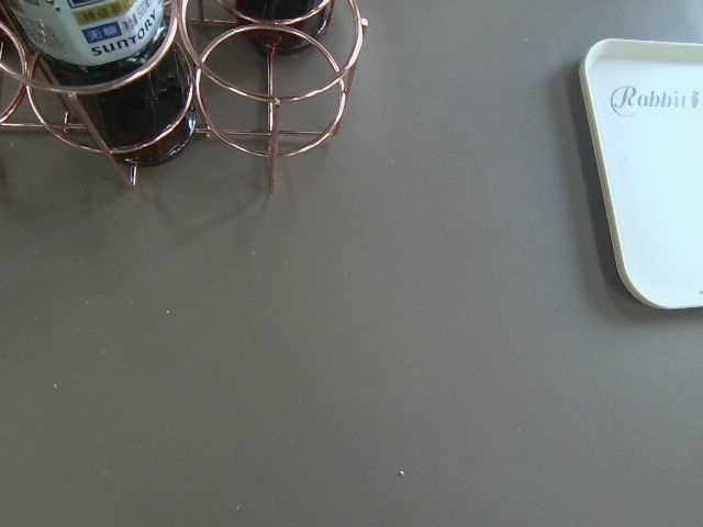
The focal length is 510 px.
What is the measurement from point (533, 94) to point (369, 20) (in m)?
0.142

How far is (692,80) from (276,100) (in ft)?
1.295

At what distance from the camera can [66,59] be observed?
8.97 inches

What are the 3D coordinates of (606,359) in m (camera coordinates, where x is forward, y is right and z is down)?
(0.365, 0.182, 0.067)

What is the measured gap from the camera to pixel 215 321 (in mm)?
323

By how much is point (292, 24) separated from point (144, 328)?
213mm

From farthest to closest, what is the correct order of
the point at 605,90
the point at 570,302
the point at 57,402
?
the point at 605,90 → the point at 570,302 → the point at 57,402

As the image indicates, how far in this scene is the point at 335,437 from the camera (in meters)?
0.320

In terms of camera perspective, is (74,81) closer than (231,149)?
Yes

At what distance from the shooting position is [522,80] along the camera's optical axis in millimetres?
408

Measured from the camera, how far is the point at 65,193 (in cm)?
32.4

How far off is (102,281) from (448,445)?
242mm

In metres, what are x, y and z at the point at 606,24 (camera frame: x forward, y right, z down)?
(0.438, 0.219, -0.208)

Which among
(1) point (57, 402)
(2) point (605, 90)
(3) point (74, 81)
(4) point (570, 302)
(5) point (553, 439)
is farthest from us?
(2) point (605, 90)

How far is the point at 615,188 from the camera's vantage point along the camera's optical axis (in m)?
0.398

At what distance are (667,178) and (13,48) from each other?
492mm

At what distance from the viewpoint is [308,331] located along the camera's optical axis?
1.089 ft

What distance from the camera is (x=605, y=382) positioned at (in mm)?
361

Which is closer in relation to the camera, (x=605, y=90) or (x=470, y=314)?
(x=470, y=314)

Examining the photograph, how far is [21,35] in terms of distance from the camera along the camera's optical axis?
26.9 centimetres

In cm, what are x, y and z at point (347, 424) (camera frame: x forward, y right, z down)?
(32.3, -0.3, 10.0)

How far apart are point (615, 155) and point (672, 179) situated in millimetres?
53

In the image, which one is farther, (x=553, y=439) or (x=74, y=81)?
(x=553, y=439)
